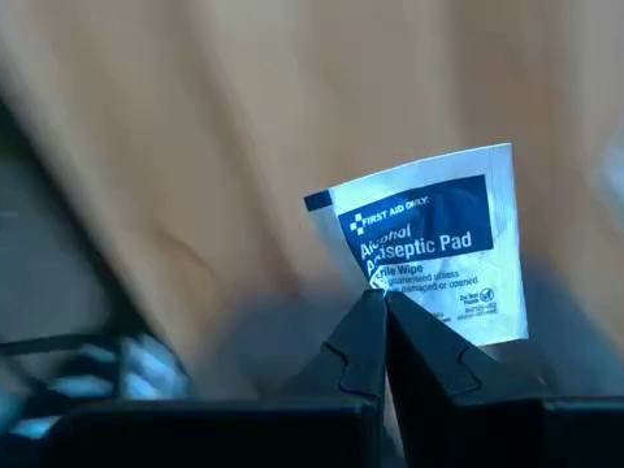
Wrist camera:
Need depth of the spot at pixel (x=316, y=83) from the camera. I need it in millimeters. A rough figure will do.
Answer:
173
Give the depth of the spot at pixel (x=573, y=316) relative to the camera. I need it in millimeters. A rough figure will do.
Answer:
211
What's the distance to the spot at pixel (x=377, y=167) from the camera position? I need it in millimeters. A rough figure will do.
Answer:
187
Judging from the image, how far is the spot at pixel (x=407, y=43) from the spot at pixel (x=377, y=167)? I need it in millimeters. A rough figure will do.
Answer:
52
